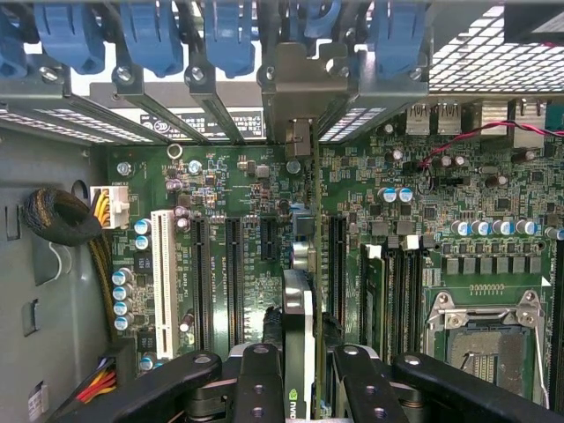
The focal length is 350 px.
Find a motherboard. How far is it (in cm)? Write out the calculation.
Position in the image: (439, 255)
Edge pixels: (113, 253), (556, 270)
Size in the image = √((556 − 113)² + (270 − 253)²) = 443 px
True size ≈ 27.4 cm
Depth = focal length × true size ÷ size in the image = 350 × 27.4 ÷ 443 = 21.6 cm
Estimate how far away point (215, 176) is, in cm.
20.6
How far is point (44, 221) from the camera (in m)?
0.14
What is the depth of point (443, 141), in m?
0.20
